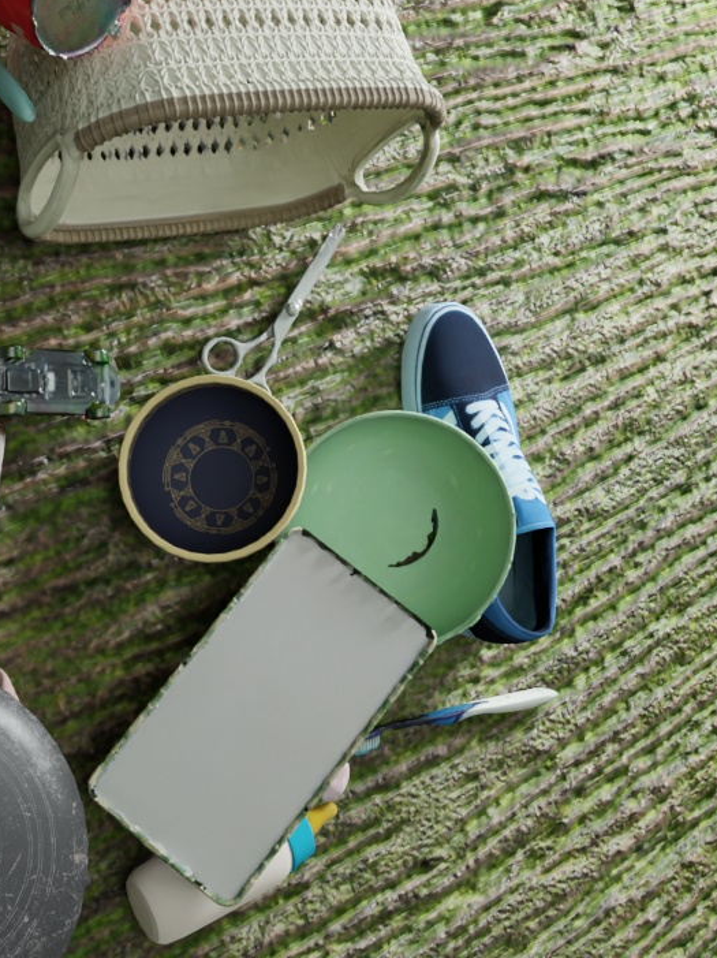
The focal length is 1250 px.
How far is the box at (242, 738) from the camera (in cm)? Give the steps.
Endpoints: (368, 580), (153, 855)
True size ≈ 20.7 cm
Apparent size = sqrt((368 - 153)^2 + (855 - 580)^2) = 349 px
Depth = focal length * true size / apparent size = 1250 * 20.7 / 349 = 74.1 cm
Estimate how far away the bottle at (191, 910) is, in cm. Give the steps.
Endpoints: (129, 901), (338, 811)
True size ≈ 14.2 cm
Apparent size = sqrt((338 - 129)^2 + (901 - 811)^2) = 228 px
Depth = focal length * true size / apparent size = 1250 * 14.2 / 228 = 77.9 cm
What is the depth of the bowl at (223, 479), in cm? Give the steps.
Endpoints: (118, 467), (306, 467)
True size ≈ 11.6 cm
Apparent size = 306 - 118 = 188 px
Depth = focal length * true size / apparent size = 1250 * 11.6 / 188 = 77.1 cm
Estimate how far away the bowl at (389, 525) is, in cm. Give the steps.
Endpoints: (318, 438), (503, 583)
True size ≈ 15.3 cm
Apparent size = sqrt((503 - 318)^2 + (583 - 438)^2) = 235 px
Depth = focal length * true size / apparent size = 1250 * 15.3 / 235 = 81.4 cm
